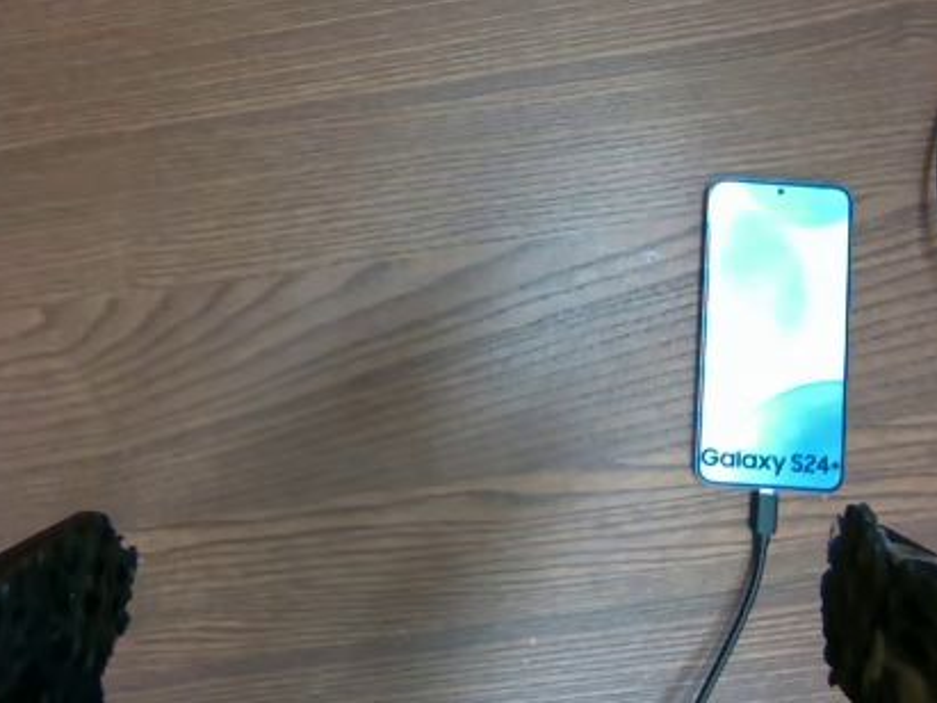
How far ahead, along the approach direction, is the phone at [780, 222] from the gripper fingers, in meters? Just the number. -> 0.293
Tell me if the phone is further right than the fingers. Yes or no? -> yes
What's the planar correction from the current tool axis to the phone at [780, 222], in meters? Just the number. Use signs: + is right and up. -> [0.154, -0.065]
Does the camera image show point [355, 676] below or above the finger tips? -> below
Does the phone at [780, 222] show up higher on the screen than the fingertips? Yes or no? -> yes
